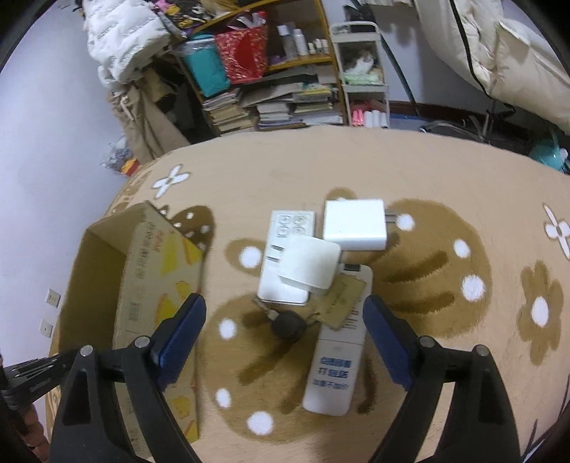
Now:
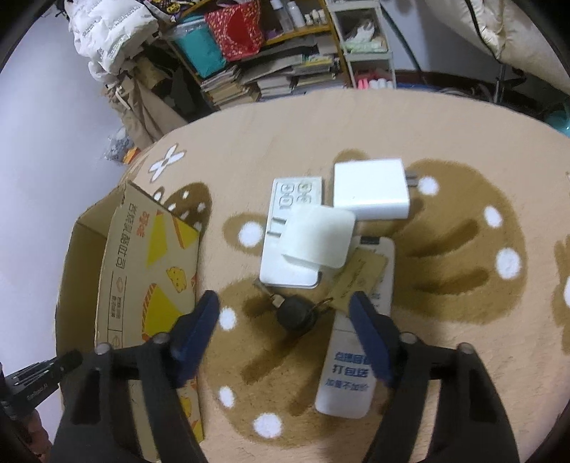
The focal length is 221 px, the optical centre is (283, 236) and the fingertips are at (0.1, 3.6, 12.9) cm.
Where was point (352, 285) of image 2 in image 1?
[335, 303]
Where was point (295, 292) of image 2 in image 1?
[288, 308]
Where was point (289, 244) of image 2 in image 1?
[285, 268]
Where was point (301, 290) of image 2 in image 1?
[293, 306]
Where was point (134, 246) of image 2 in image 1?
[150, 260]
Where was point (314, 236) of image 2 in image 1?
[306, 262]
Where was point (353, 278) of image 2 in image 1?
[337, 298]
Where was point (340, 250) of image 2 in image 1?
[327, 274]
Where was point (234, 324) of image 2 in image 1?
[233, 334]
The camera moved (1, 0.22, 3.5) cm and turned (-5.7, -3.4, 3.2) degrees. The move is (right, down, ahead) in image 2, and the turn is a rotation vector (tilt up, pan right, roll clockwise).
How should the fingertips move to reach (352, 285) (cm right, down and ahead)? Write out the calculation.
In image 1: (335, 303)
Lens distortion: small
Corrected for the turn = (335, 303) rotated by (5.7, 3.4, -3.2) degrees = (351, 277)
Parallax in y = 277 - 285 = -8 px, too small to triangulate
Depth ~ 14.8 cm
Right of the camera ~ 4.9 cm
Down from the camera ~ 3.4 cm
From the fingertips = (right, down, depth) - fingertips = (4.9, 3.4, 14.8) - (0.1, 3.6, 12.9) = (4.8, -0.2, 1.9) cm
Would closing now pinch that exact spot? no
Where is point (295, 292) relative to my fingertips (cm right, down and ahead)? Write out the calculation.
In image 1: (288, 308)
Lens distortion: small
Corrected for the turn = (288, 308) rotated by (5.7, 3.4, -3.2) degrees = (304, 284)
Parallax in x = 304 - 295 = 9 px, too small to triangulate
Depth ~ 17.6 cm
Right of the camera = (x - centre x) * depth / focal length = (295 - 283) * 17.6 / 221 = 1.0 cm
Down from the camera = (y - centre y) * depth / focal length = (292 - 236) * 17.6 / 221 = 4.5 cm
From the fingertips = (right, down, depth) - fingertips = (1.0, 4.5, 17.6) - (0.1, 3.6, 12.9) = (0.9, 0.9, 4.7) cm
Would closing now pinch that exact spot? no
